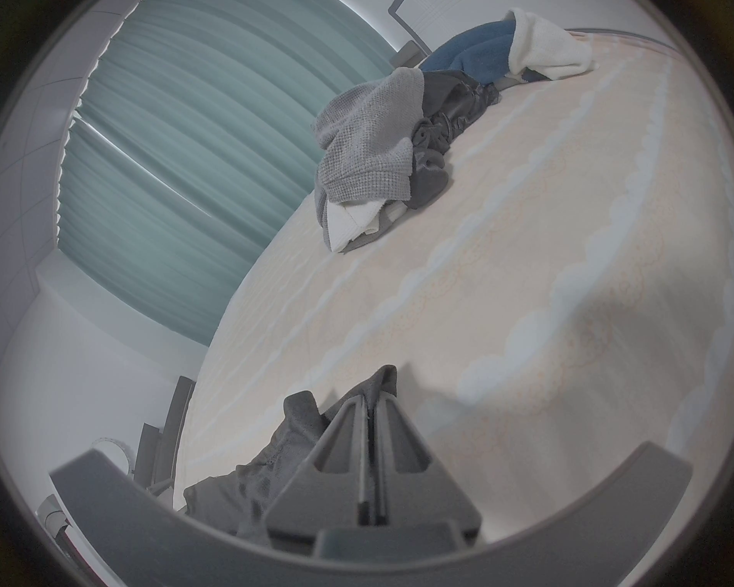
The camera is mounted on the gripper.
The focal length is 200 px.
**Question:** Report the depth value at the point at (228,259).
**Answer:** Approximately 54.5 inches

**Question:** Estimate the camera's range to the point at (476,393).
**Answer:** Approximately 3.0 inches

**Question:** Is the point at (429,125) less than 20 inches out from the lens? (Y/N)
**Answer:** Y

**Question:** Could you estimate how far the point at (538,208) is from the camera?
**Answer:** Approximately 3.6 inches

**Question:** Looking at this photo, is the point at (201,312) farther from the camera than the point at (221,351)? (Y/N)
**Answer:** Y

**Question:** Camera distance of the point at (492,278)?
**Answer:** Approximately 3.8 inches

**Question:** Tell me the distance between the point at (228,259) and the point at (492,278).
**Answer:** Approximately 69.2 inches

